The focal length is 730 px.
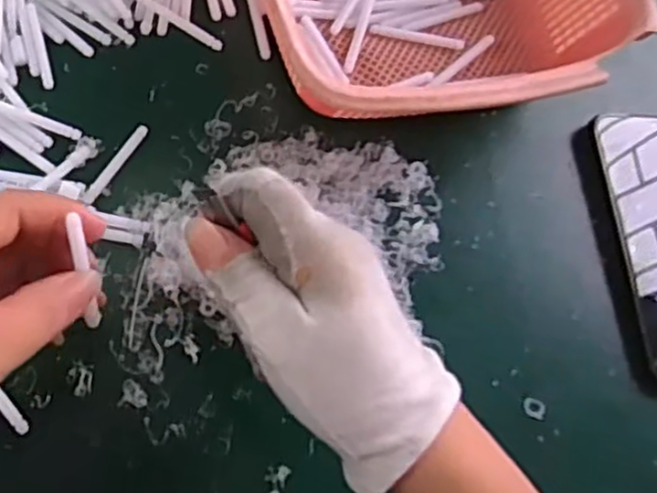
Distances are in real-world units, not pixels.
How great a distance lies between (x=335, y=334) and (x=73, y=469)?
17.3cm

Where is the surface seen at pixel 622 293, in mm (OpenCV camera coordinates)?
(157, 21, 467)

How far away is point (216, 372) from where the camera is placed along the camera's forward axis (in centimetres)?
39.9

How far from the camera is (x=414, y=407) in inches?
11.65

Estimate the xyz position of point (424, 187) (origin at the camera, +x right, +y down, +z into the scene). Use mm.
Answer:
(53, -38, 455)

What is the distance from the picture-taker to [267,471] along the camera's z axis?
1.291ft

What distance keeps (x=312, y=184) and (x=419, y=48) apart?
12.2 centimetres

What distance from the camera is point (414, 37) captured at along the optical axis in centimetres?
47.8

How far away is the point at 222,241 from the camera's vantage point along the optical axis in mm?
303

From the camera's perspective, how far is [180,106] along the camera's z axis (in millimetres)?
435

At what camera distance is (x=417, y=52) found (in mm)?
479

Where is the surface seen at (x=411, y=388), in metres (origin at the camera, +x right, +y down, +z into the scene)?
(0.027, 0.050, 0.297)

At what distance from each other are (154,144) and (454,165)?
18.2 cm

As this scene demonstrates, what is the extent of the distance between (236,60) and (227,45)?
0.49 inches

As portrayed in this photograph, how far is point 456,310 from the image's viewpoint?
1.471 feet

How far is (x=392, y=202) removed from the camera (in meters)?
0.448
